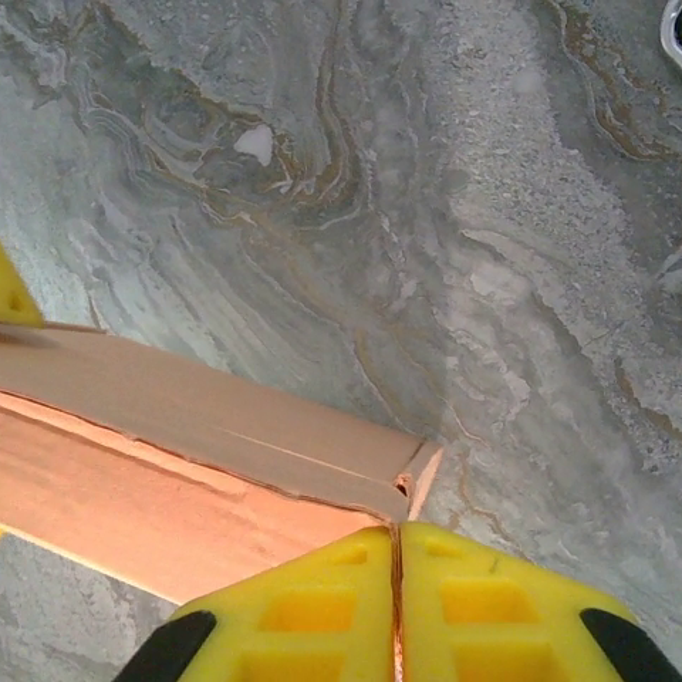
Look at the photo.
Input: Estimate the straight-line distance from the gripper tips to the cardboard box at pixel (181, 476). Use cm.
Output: 4.1 centimetres.
